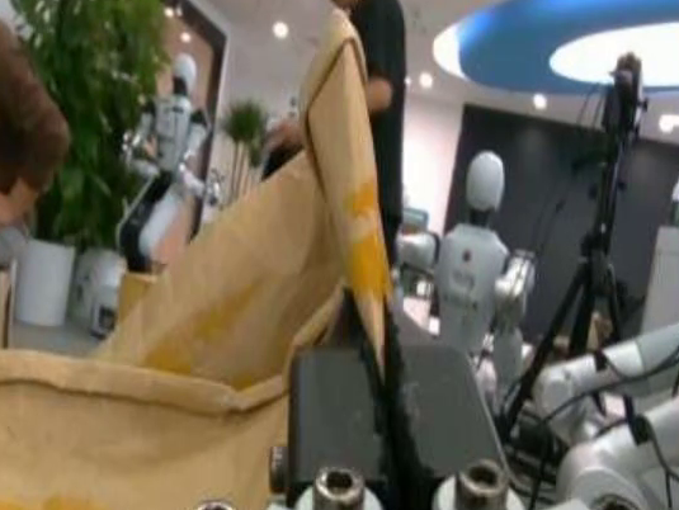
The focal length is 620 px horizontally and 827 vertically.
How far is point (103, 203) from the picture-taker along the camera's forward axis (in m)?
3.300

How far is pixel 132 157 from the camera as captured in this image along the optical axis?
3.386 metres

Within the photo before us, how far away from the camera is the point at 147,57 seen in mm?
3463

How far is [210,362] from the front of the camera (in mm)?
183

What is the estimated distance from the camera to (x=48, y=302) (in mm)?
3148

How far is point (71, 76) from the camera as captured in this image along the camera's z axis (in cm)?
322.9

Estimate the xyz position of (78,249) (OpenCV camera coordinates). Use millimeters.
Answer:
(-1425, -22, 3313)

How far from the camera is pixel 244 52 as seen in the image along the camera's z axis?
6.196 meters

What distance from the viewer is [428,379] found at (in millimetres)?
116

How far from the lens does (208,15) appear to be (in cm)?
612.0

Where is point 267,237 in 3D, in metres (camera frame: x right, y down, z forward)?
(-0.021, -0.003, 0.182)

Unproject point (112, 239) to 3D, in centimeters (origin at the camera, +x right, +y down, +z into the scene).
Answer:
(-124.5, -6.3, 334.8)
